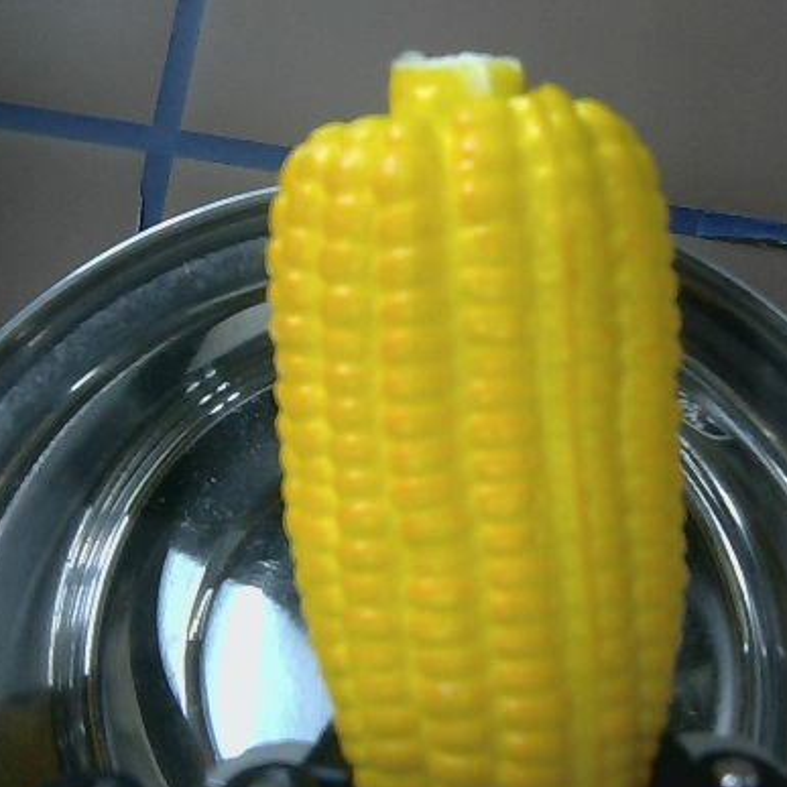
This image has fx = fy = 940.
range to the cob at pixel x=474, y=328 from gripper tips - 7.5 centimeters
